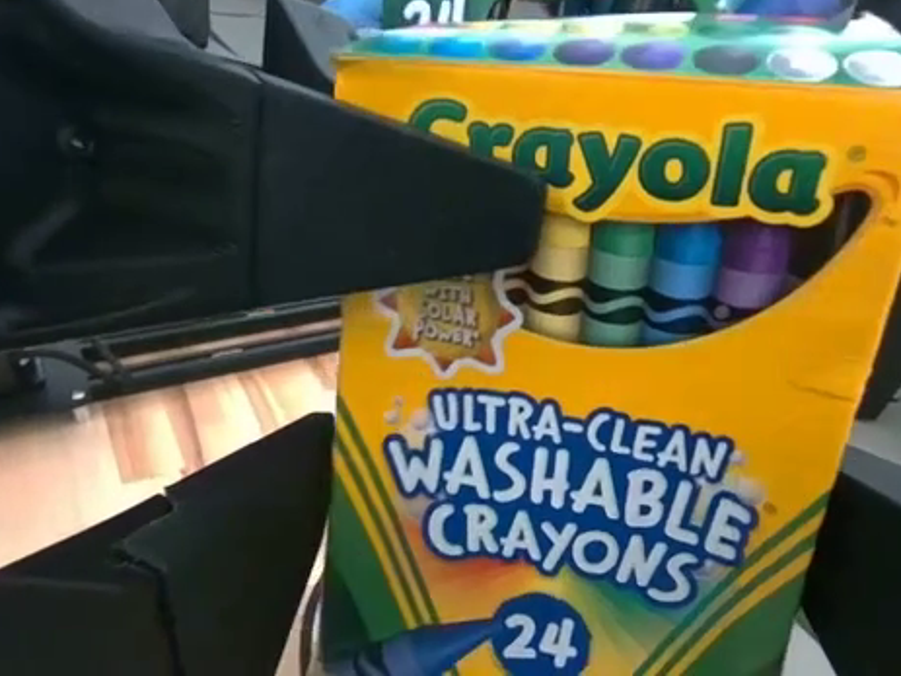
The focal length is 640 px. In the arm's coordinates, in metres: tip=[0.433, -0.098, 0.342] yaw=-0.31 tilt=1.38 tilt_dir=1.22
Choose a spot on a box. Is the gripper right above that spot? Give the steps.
Box: pixel (598, 402)
Where the gripper would land: (547, 437)
Gap right in the image ≈ 0.000 m
Gap up in the image ≈ -0.019 m (measured parallel to the ground, though from here the point appears above the landing spot)
Image right, in the arm's axes = (cos(yaw), sin(yaw)) = (cos(-0.31), sin(-0.31)) = (0.952, -0.305)
Image up, in the arm's axes = (-sin(yaw), cos(yaw)) = (0.305, 0.952)
Move = gap right × image right + gap up × image up = 0.000 × (0.952, -0.305) + (-0.019) × (0.305, 0.952) = (-0.006, -0.018) m
Goal = tip + move = (0.433, -0.098) + (-0.006, -0.018) = (0.427, -0.116) m
Length of the move = √((-0.006)² + (-0.018)²) = 0.019 m
Lined up (within 0.02 m)? 0.019 < 0.02, so yes
